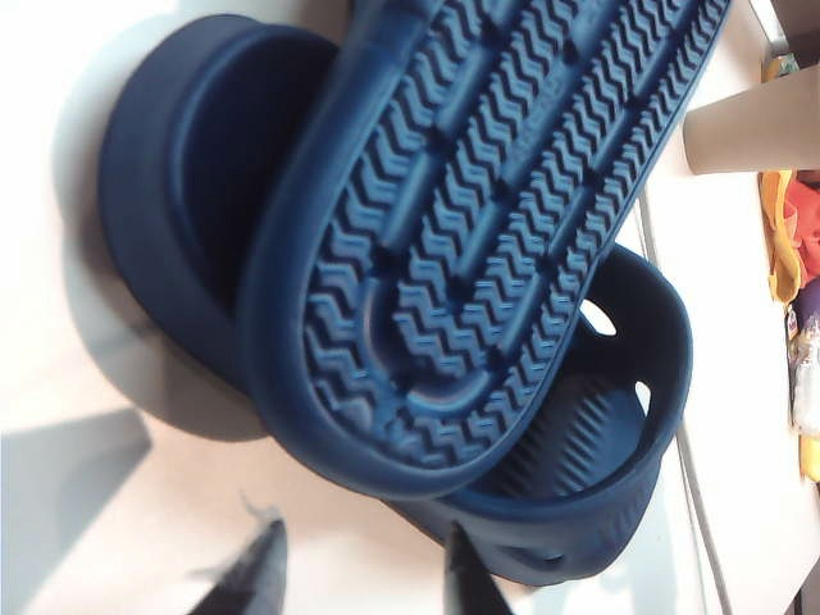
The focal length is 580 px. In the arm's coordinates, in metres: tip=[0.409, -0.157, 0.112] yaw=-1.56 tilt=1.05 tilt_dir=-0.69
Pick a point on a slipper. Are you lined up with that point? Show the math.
Slipper: pixel (479, 141)
Where the gripper would land if lowered vertically: (165, 504)
Error right in the image ≈ 0.028 m
Error up in the image ≈ 0.083 m
Image right, in the arm's axes = (cos(yaw), sin(yaw)) = (cos(-1.56), sin(-1.56)) = (0.011, -1.000)
Image up, in the arm's axes = (-sin(yaw), cos(yaw)) = (1.000, 0.011)
Move = error right × image right + error up × image up = 0.028 × (0.011, -1.000) + 0.083 × (1.000, 0.011) = (0.083, -0.027) m
Target = tip + move = (0.409, -0.157) + (0.083, -0.027) = (0.492, -0.184) m
Length of the move = √(0.083² + (-0.027)²) = 0.087 m
Lined up (within 0.02 m)? 0.087 ≥ 0.02, so no
